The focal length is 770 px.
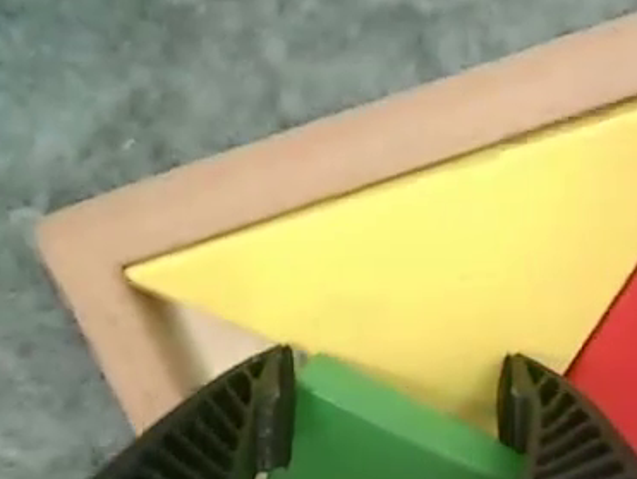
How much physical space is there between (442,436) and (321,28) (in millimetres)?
62

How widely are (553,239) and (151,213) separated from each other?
6.1cm

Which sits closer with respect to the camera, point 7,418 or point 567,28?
point 567,28

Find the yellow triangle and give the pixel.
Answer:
[466, 246]

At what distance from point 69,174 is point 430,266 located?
56mm

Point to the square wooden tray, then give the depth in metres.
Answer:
(466, 107), 0.112 metres

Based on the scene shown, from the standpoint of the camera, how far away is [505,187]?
0.372 ft

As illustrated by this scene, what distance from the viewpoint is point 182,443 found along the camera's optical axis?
3.94 inches

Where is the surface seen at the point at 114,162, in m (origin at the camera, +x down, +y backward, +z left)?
(-0.012, -0.120, 0.031)

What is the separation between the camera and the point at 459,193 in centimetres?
11.4

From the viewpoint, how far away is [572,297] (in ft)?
0.392

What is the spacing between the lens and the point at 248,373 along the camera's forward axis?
0.113m

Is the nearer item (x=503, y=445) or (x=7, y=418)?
(x=503, y=445)

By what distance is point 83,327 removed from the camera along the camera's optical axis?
0.119 m

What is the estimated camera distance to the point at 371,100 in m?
0.116

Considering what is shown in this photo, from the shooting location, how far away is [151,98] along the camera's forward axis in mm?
117

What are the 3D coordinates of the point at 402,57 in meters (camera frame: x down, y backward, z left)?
(-0.027, -0.115, -0.013)

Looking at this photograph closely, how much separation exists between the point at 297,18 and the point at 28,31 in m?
0.038
